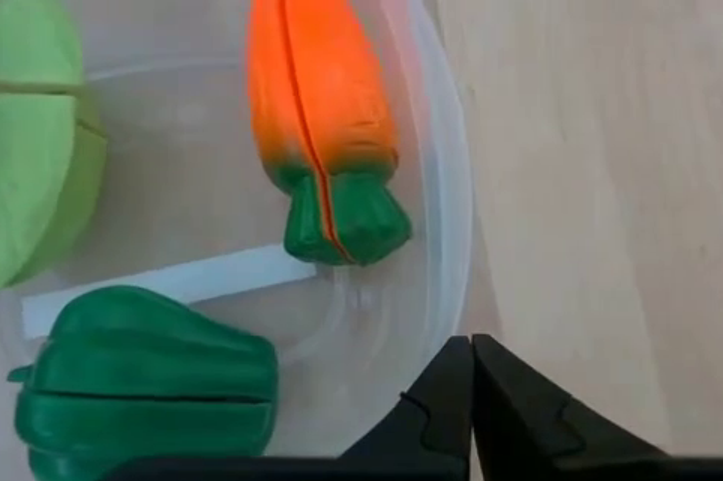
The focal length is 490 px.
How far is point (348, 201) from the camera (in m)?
0.12
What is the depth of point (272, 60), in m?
0.12
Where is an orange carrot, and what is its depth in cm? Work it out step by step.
Position in the image: (317, 90)
Opposite edges: (257, 145), (392, 111)
Span in pixels = √((392 - 257)² + (145 - 111)²) = 139 px
Real span ≈ 3.5 cm
Depth = focal length × real span / span in pixels = 490 × 3.5 / 139 = 12.3 cm
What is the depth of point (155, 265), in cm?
14.9
